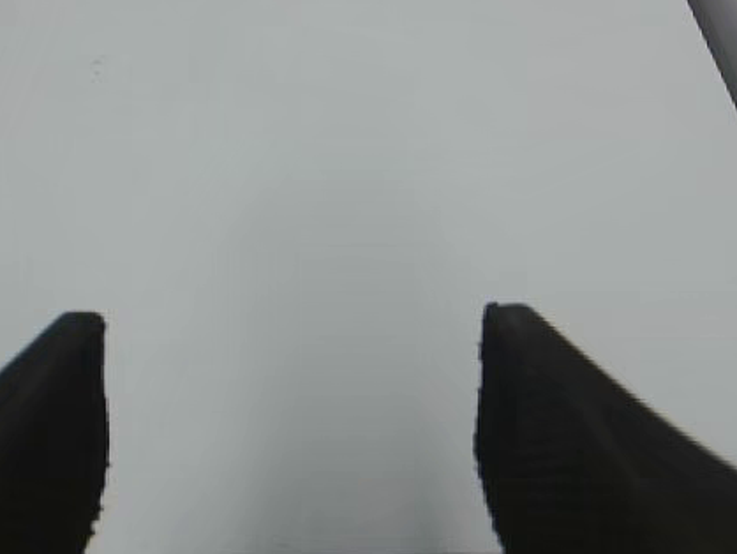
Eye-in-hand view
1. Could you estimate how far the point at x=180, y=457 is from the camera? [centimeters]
About 34.8 cm.
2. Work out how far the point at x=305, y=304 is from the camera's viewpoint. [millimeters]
About 388 mm.
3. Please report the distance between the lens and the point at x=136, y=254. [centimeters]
About 39.3 cm.
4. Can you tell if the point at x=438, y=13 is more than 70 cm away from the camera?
No.
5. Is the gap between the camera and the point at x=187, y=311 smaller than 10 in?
No.
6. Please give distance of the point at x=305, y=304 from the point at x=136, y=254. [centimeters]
About 8.2 cm.
